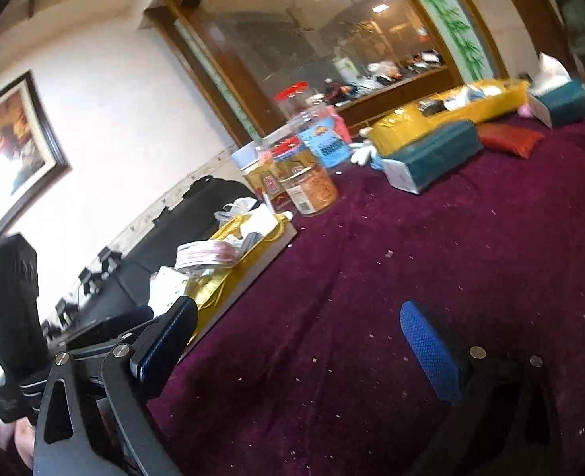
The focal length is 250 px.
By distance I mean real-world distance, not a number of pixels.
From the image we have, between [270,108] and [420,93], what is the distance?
1.017m

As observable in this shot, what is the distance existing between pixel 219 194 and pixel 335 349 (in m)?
1.475

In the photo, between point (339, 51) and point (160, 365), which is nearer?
point (160, 365)

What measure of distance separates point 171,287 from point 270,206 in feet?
0.884

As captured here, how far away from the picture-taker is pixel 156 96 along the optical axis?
1401mm

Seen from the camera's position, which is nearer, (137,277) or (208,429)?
(208,429)

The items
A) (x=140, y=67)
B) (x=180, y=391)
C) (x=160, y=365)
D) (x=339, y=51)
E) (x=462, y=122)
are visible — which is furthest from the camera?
(x=140, y=67)

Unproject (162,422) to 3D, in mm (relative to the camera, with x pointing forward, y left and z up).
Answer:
(191, 150, -212)

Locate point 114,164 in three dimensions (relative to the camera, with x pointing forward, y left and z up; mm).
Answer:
(1203, 1137, 458)

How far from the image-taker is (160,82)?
140.7cm

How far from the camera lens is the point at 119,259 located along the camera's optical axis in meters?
1.150

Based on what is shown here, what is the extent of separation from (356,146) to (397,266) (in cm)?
38.6

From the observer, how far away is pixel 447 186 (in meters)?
0.264

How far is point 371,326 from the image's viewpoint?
0.595 feet

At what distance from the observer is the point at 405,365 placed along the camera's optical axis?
0.446 ft

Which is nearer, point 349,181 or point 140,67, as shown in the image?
point 349,181

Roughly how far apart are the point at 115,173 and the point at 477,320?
1717 millimetres

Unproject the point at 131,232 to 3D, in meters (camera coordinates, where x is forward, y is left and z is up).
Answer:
(1.272, 0.991, 0.029)

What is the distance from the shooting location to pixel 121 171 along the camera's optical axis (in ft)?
4.076

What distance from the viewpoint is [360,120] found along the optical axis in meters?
1.080

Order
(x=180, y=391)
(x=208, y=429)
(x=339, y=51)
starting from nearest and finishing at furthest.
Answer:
(x=208, y=429), (x=180, y=391), (x=339, y=51)

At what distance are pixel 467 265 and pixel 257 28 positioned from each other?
1.709 m

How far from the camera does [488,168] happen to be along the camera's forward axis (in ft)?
0.768
